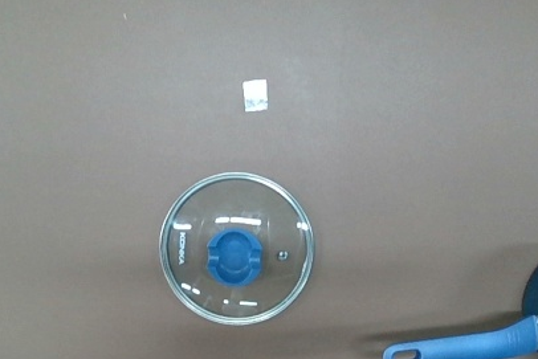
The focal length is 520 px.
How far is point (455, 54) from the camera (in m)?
0.533
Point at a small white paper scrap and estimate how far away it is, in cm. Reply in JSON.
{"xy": [255, 96], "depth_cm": 54.7}
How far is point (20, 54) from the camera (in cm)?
54.6
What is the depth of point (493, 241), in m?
0.565
